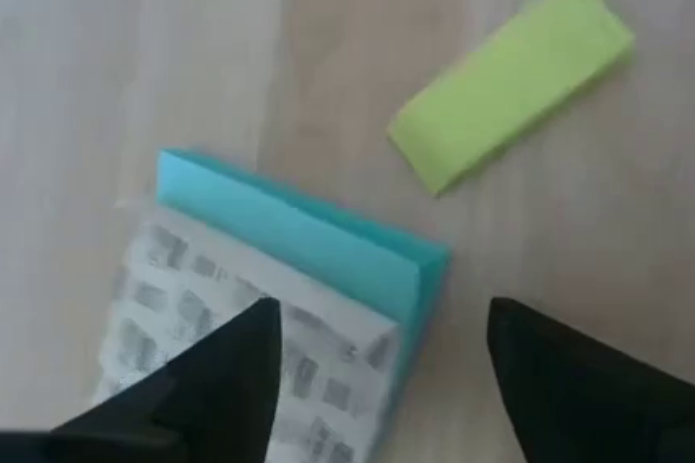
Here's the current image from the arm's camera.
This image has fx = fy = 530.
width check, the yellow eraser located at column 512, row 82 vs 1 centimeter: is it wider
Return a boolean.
True

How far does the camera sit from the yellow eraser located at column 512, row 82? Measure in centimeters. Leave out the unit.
10.6

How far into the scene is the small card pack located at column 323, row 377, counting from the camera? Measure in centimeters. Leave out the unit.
11.4

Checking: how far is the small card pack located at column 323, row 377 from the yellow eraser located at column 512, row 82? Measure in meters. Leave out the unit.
0.073

